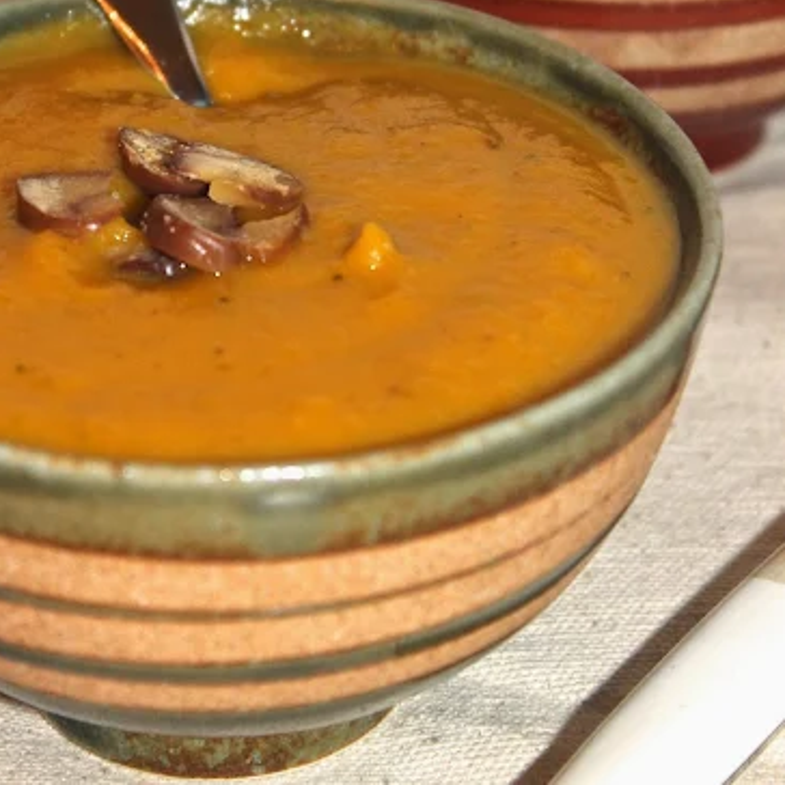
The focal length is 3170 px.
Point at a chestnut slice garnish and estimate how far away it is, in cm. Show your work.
Location: (205, 171)
Opposite edges: (121, 149), (300, 197)
Apparent size = sqrt((300 - 121)**2 + (197 - 149)**2) = 185 px
Real size ~ 2.6 cm
Distance = focal length * real size / apparent size = 3170 * 2.6 / 185 = 44.6 cm
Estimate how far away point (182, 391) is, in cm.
40.5
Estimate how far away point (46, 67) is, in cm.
49.2
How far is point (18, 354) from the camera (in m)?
0.41
